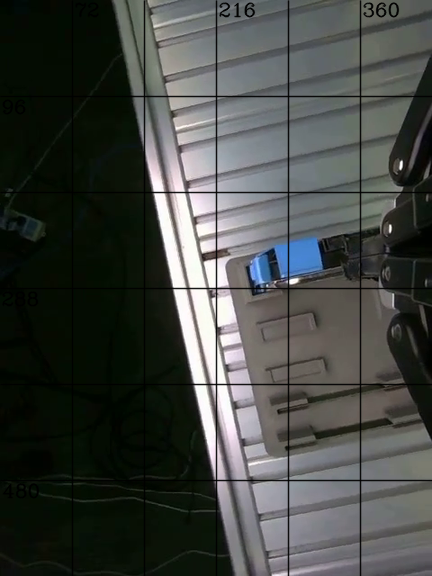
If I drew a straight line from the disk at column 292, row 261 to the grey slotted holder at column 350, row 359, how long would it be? approximately 18.9 cm
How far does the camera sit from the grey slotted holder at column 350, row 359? approximately 35.8 cm
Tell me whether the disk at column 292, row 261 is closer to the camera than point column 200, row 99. yes
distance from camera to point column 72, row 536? approximately 121.6 cm
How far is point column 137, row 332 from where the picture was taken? approximately 121.1 cm
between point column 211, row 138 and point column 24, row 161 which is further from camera point column 24, row 161
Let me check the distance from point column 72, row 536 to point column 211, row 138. approximately 141.0 cm
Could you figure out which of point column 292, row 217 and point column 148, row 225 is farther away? point column 148, row 225
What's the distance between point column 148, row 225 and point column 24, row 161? approximately 49.6 cm
